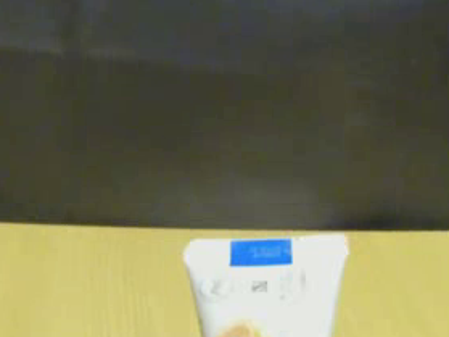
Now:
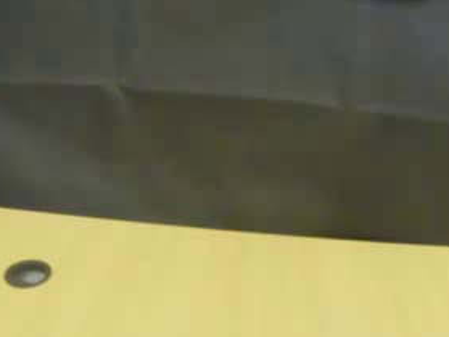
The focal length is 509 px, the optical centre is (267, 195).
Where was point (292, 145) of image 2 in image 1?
[9, 107]
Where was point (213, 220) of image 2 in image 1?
out of view
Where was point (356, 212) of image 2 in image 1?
[100, 188]
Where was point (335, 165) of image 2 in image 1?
[66, 130]
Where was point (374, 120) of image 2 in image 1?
[111, 68]
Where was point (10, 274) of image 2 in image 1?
out of view
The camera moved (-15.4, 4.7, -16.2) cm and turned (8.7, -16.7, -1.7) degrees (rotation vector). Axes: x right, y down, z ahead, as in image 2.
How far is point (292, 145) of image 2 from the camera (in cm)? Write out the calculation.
Same point in image 1: (9, 107)
Lens distortion: too large to triangulate
Depth ≈ 71.5 cm
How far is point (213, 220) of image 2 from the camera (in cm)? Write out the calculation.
Same point in image 1: out of view, so can't triangulate
Depth ≈ 76.9 cm
